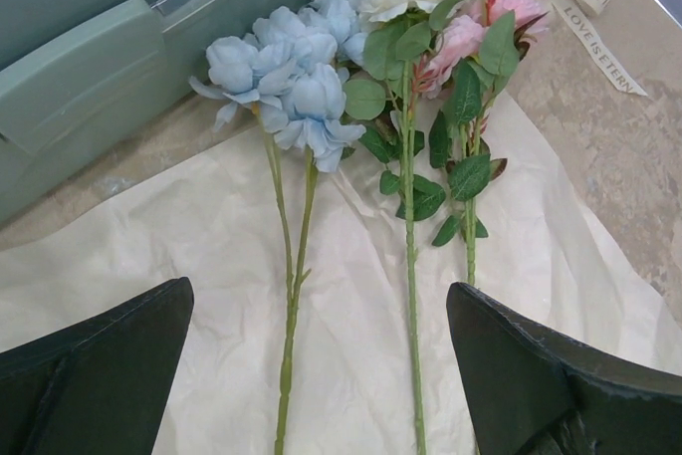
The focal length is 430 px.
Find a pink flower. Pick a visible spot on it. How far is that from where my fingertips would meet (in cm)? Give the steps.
Where the fingertips would meet: pixel (318, 289), depth ≈ 14.8 cm
Pink flower: pixel (459, 42), depth ≈ 33.6 cm
Ahead = object depth - fingertip depth = 33.6 - 14.8 = 18.8 cm
Right of the fingertips ≈ 10.1 cm
Down from the fingertips ≈ -16.2 cm
Total distance = √(ahead² + right² + down²) = √(18.8² + 10.1² + (-16.2)²) = 26.8 cm
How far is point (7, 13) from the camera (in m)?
0.176
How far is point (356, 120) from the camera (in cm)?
35.2
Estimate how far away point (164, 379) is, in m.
0.124
